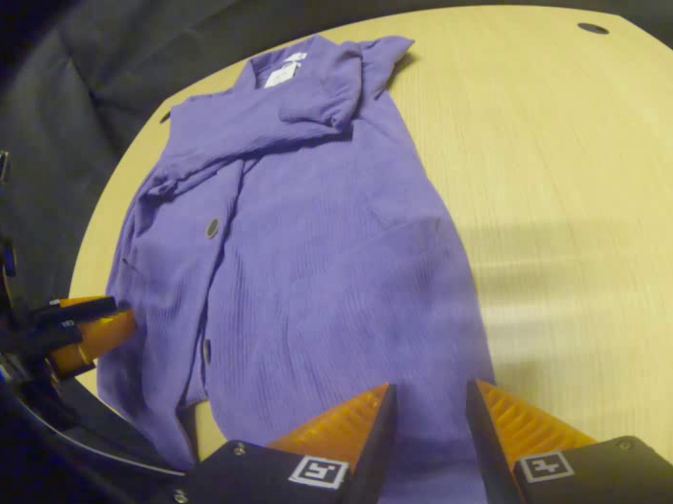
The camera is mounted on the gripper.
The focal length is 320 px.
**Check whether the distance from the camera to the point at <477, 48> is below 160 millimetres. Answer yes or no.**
no

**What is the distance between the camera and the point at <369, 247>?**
197 millimetres

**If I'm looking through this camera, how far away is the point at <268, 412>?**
175 millimetres

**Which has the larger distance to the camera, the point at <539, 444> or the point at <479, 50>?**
the point at <479, 50>

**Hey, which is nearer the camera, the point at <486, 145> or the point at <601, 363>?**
the point at <601, 363>

